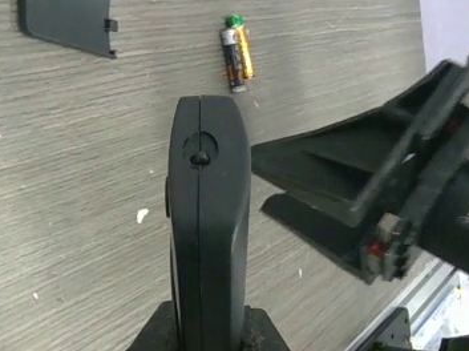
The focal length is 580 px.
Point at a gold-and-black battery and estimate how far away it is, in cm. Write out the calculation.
Location: (237, 52)
Edges: (228, 28), (238, 92)
Span in the image = √((238 - 228)² + (92 - 28)²) = 65 px
Real span ≈ 4.3 cm
Depth = focal length · real span / span in the image = 580 · 4.3 / 65 = 38.4 cm
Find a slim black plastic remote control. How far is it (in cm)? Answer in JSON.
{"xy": [207, 205], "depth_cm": 9.4}
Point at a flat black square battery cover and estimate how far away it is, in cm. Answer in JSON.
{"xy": [69, 23], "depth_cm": 29.4}
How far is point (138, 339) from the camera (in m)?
0.115
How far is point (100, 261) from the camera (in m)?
0.316
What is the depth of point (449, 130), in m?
0.293
